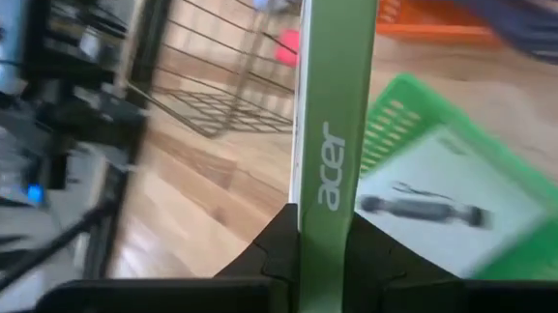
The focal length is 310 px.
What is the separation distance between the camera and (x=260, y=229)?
36.0 centimetres

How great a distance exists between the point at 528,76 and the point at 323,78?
215mm

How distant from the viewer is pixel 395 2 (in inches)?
10.32

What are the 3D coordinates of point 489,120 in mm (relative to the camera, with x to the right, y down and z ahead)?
(151, -26, 221)

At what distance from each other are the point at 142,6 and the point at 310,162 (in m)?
0.693

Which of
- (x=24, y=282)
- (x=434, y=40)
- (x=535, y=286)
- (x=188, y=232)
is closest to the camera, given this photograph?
(x=535, y=286)

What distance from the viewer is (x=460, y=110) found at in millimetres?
236

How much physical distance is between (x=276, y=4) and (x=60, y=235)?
54.8 cm

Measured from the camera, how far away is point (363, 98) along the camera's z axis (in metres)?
0.070

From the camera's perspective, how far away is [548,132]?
19.8 centimetres

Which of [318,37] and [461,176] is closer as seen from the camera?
[318,37]

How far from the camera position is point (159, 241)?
51.1 cm

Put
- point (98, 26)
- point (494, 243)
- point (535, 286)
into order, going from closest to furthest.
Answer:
point (535, 286) < point (494, 243) < point (98, 26)

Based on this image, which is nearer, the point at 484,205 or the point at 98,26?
the point at 484,205

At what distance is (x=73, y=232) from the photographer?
1.901 feet

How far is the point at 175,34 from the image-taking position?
0.555m

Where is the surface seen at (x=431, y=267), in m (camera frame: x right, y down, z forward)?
(0.031, 0.023, 0.063)

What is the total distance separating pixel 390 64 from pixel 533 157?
0.132 meters

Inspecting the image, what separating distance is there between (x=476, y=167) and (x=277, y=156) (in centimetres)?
20.1

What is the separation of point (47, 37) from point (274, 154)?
87.7 cm

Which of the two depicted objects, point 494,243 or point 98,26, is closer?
point 494,243

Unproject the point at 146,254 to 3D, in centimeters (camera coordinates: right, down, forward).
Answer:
(-22.5, 16.7, 53.4)

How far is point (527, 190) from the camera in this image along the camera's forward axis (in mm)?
189
